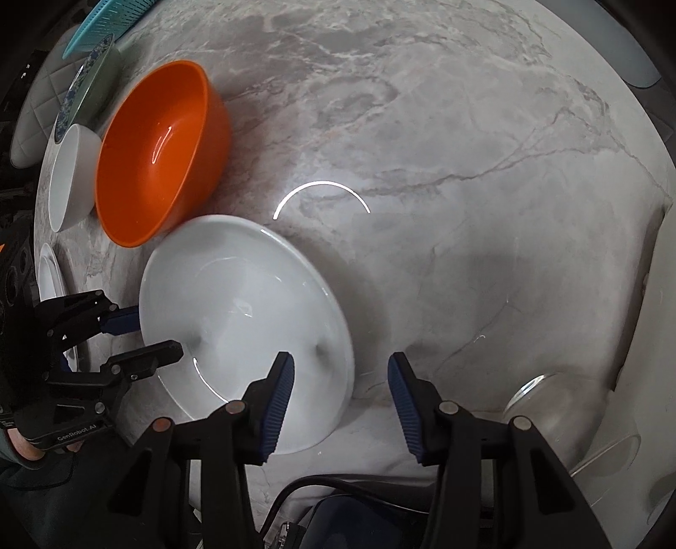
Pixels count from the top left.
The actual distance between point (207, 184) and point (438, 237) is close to 12.1 centimeters.
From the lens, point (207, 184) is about 11.1 centimeters away.
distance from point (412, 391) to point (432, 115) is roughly 13.5 centimeters
